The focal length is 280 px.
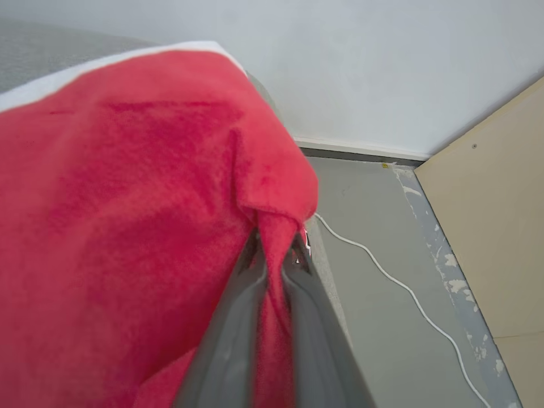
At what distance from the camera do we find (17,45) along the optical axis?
252mm

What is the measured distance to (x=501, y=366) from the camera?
57.9 cm

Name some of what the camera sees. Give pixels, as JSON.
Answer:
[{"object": "grey floor", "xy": [374, 283]}, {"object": "red garment", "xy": [92, 226]}, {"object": "white cable", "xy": [403, 285]}]

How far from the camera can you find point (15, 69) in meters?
0.239

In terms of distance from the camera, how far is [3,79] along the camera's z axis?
230 millimetres
